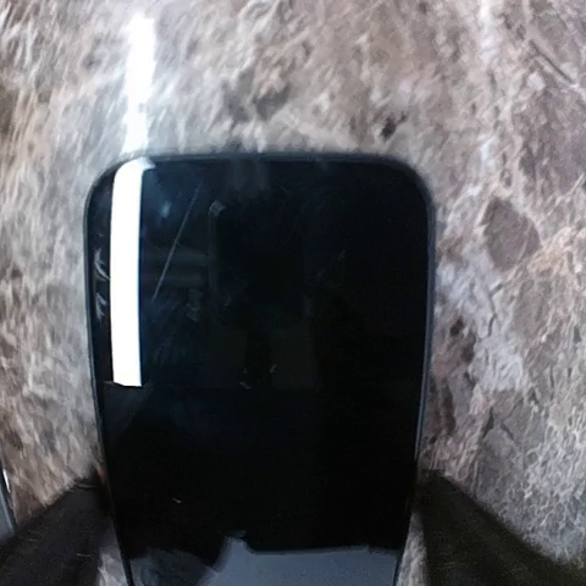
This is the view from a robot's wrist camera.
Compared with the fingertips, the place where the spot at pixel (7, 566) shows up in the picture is lower.
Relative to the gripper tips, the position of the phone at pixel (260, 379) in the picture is higher.
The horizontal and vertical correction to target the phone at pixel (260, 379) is 0.0 inches to the left and 1.3 inches up.
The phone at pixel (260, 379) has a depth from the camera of 3.5 inches.
